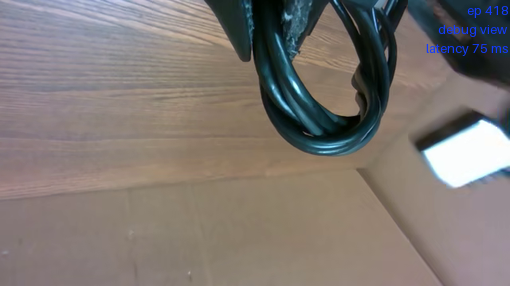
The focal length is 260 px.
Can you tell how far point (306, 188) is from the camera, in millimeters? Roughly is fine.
827

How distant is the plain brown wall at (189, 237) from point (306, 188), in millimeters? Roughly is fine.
405

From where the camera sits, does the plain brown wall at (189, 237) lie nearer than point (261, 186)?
yes

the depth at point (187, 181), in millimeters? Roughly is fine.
659

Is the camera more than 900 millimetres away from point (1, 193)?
no

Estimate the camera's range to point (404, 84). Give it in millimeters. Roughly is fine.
733

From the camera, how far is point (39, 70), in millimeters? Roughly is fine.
354

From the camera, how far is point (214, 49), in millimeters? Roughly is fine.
435

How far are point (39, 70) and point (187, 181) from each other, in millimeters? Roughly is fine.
384

